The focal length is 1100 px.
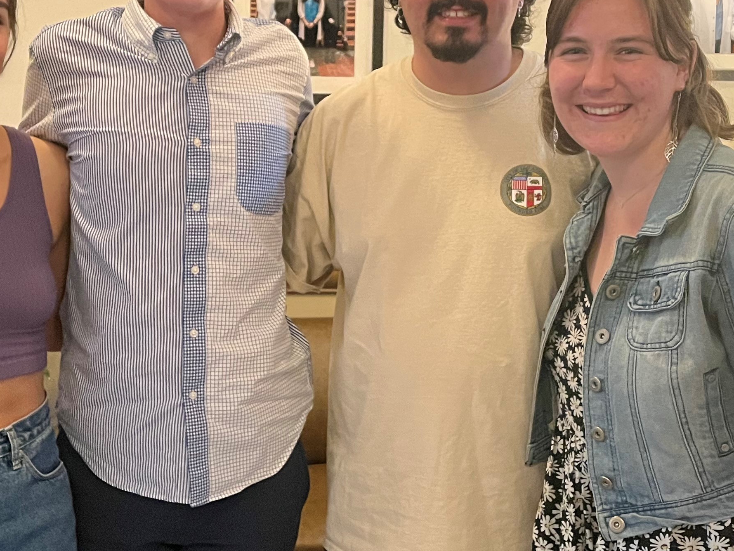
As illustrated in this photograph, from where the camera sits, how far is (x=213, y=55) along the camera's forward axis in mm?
1627

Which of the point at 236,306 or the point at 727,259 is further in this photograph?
the point at 236,306

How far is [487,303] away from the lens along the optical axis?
1.57 metres

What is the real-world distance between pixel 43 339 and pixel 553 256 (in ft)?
2.44

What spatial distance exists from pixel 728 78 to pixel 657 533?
2476mm

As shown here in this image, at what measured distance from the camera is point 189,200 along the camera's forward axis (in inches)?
61.5

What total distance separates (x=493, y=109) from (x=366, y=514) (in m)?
0.62

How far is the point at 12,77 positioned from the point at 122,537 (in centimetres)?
214

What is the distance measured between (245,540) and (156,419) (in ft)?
0.72

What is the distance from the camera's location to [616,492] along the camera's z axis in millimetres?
1354

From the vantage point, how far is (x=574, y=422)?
1.44 metres

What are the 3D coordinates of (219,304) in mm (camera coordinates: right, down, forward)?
(-212, 41, 1569)

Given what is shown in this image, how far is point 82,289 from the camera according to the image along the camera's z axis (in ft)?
5.21

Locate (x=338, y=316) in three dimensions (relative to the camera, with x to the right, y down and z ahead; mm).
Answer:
(-46, 65, 1757)

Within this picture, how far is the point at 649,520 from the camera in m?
1.34

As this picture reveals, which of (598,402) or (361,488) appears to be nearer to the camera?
(598,402)

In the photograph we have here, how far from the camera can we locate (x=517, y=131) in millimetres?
1605

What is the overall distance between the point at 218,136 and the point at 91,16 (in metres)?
0.26

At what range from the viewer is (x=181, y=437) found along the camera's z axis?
1.53 metres

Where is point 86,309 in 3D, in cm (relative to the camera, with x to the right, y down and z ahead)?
(-41, 5, 159)

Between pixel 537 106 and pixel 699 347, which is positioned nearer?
pixel 699 347
